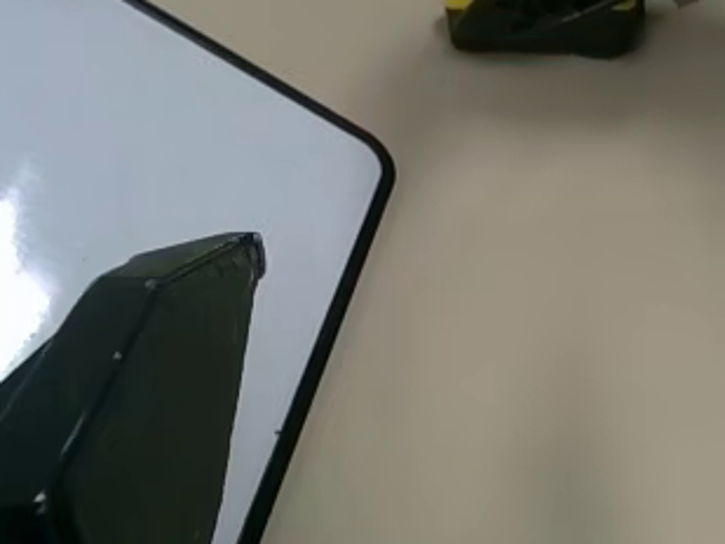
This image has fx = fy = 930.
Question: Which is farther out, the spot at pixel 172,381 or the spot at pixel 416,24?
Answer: the spot at pixel 416,24

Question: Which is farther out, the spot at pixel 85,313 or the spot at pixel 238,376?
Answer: the spot at pixel 238,376

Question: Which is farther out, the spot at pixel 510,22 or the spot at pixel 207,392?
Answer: the spot at pixel 510,22

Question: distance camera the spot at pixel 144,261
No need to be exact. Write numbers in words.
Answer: nine centimetres

